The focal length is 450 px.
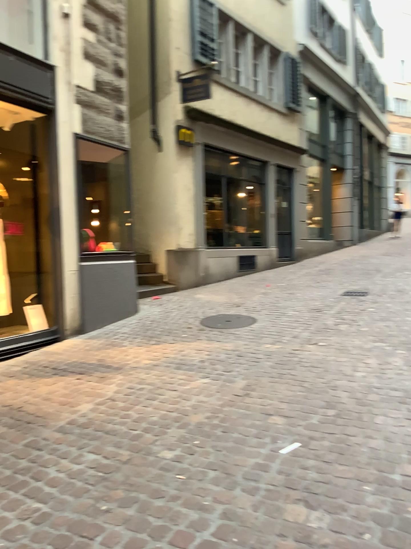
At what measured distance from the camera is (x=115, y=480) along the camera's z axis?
2322mm

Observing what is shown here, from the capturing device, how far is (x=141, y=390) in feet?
11.5

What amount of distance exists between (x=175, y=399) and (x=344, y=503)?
156cm

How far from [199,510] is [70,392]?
1.83 meters

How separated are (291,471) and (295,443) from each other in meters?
0.28

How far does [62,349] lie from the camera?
4770mm

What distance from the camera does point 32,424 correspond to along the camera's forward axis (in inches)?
120

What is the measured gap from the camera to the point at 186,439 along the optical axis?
8.83 ft

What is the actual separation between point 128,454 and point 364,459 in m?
1.27

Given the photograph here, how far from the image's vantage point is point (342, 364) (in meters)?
3.74

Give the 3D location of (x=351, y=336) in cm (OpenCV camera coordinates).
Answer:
(146, 68, 451)

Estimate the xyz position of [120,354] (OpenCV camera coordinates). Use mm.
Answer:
(-842, 847, 4508)

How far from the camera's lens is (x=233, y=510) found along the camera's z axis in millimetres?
2016

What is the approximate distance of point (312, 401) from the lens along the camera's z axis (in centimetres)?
309

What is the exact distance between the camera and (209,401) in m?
3.24

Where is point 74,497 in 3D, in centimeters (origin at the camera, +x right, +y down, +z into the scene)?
(-63, 111, 221)
